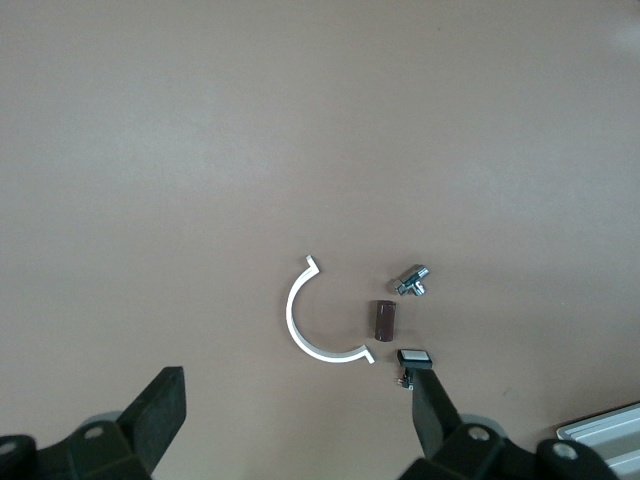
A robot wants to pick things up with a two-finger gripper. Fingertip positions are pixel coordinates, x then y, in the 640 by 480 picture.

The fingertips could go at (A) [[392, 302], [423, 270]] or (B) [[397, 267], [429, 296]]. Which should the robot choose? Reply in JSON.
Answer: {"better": "B", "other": "finger_hits_object"}

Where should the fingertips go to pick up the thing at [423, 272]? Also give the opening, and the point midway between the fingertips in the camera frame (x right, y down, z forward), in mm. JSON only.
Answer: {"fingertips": [[403, 269], [422, 297]], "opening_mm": 56, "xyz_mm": [146, 63, 627]}

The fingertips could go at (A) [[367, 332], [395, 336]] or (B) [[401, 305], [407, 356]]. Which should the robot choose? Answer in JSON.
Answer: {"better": "A", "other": "misses"}

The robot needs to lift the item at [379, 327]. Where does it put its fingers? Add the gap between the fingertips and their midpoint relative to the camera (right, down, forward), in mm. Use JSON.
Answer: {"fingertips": [[369, 318], [398, 319]], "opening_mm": 48, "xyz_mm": [98, 122, 630]}

